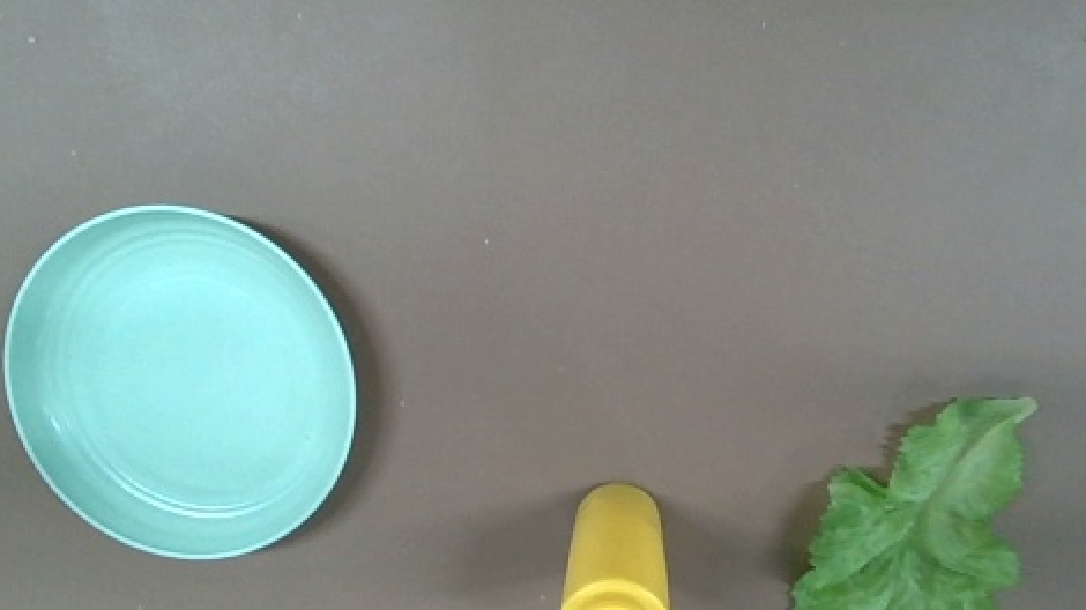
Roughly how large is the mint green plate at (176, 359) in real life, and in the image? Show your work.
Real size ≈ 19.7 cm
Opposite edges: (180, 206), (180, 558)
Apparent size = 558 - 206 = 352 px
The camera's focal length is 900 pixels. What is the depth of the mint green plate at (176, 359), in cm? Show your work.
Distance from the camera = focal length × real size / apparent size = 900 × 19.7 / 352 = 50.4 cm
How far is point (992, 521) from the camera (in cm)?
49.1
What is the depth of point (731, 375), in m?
0.484
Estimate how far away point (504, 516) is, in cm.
51.2
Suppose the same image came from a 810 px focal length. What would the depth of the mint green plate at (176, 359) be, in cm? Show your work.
Distance from the camera = focal length × real size / apparent size = 810 × 19.7 / 352 = 45.3 cm
